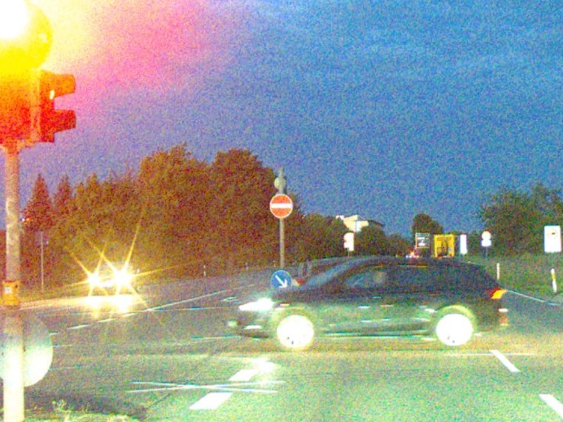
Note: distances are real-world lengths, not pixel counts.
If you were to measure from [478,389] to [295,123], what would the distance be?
67.8ft

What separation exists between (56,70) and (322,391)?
5508 mm

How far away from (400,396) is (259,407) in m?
1.85

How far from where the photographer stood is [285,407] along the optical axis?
13.4 m

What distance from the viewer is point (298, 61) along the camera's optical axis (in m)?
35.1

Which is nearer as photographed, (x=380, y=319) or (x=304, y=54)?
(x=380, y=319)

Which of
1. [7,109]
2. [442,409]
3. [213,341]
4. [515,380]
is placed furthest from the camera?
[213,341]

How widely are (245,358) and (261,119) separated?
16012 millimetres

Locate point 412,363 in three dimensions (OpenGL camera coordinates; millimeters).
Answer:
(1883, -2084, -18711)

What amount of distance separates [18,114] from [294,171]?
24.7 m

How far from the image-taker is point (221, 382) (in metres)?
16.0

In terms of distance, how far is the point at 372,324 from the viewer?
2138cm

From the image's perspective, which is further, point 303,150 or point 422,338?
point 303,150

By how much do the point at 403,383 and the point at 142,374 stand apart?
372 centimetres

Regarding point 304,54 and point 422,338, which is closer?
point 422,338

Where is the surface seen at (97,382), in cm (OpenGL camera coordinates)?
(-223, -201, -1628)

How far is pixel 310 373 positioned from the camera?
56.4 ft

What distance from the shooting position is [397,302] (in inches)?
847

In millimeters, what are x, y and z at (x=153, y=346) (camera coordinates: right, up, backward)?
(-2201, -2239, -23000)

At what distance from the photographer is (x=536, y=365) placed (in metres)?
18.3

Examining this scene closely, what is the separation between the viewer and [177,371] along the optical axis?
17.7 m

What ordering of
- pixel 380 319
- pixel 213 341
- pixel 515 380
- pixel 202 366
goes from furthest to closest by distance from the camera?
pixel 213 341 > pixel 380 319 > pixel 202 366 > pixel 515 380

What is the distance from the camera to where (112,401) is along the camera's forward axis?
1391 centimetres
